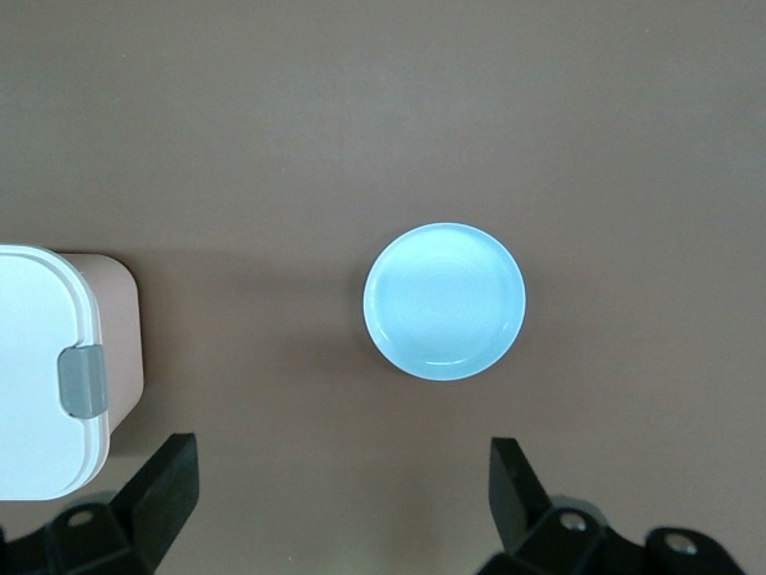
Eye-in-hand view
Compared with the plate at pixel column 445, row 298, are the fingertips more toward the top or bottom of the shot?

Bottom

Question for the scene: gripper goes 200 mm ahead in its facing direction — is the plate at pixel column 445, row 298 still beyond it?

Yes

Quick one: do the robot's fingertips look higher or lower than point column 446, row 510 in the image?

Higher

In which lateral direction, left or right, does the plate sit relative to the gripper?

right

